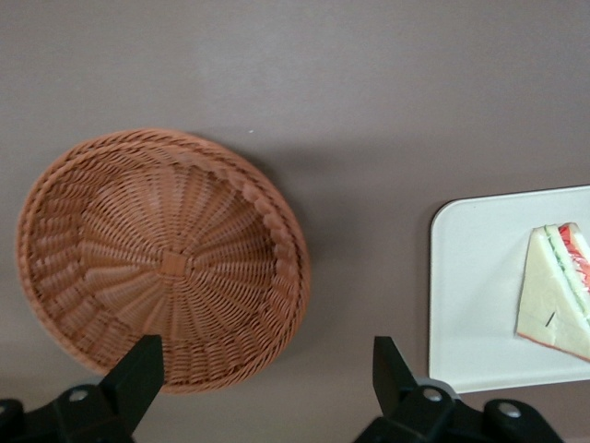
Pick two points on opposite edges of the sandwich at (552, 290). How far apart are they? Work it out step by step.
Actual size ≈ 13.5 cm
Endpoints: (552, 225), (552, 347)
Size in pixels = 347 − 225 = 122 px
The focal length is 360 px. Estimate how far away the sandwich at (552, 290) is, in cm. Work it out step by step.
Distance = focal length × actual size / size in pixels = 360 × 13.5 / 122 = 39.8 cm
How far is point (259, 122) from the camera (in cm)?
36.7
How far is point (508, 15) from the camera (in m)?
0.342
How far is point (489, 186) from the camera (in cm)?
39.4
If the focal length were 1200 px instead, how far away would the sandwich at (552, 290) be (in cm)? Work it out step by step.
Distance = focal length × actual size / size in pixels = 1200 × 13.5 / 122 = 132.8 cm
